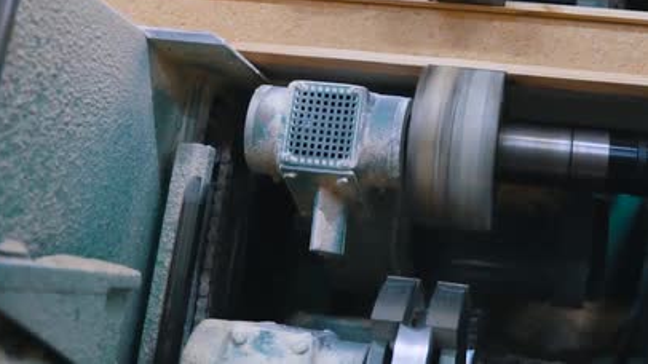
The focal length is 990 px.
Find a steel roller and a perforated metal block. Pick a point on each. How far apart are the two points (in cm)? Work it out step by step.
Steel roller: pixel (454, 147), depth ≈ 109.8 cm
Perforated metal block: pixel (323, 125), depth ≈ 108.0 cm
Difference in the image plane ≈ 14.5 cm
Depth difference = 109.8 - 108.0 = 1.8 cm
Straight-line distance = √(difference in the image plane² + depth difference²) = √(14.5² + 1.8²) = 14.6 cm
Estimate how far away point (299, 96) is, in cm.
108.8
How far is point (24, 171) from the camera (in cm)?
87.8
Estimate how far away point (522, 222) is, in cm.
139.9
